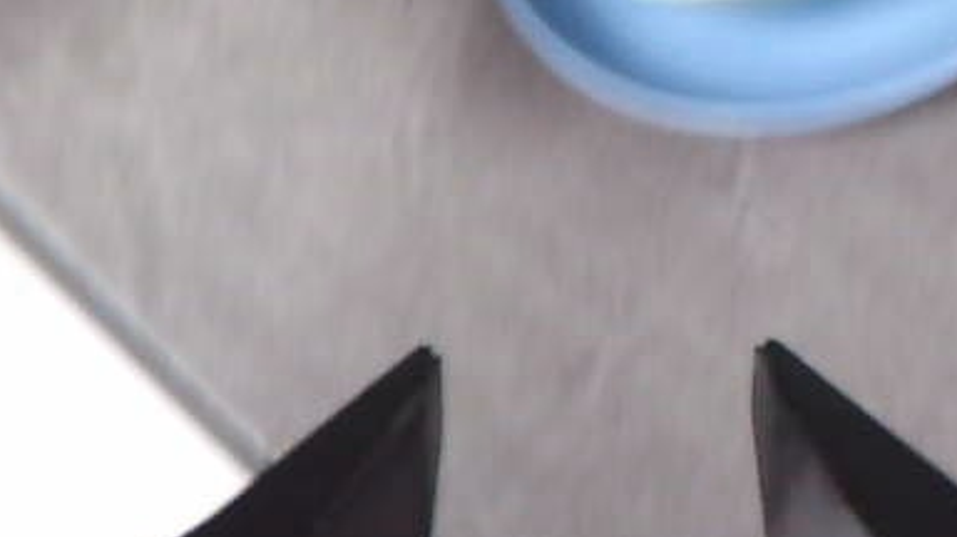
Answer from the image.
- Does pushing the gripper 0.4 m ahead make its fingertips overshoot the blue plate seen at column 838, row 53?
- yes
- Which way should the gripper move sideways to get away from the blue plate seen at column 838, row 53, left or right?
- left
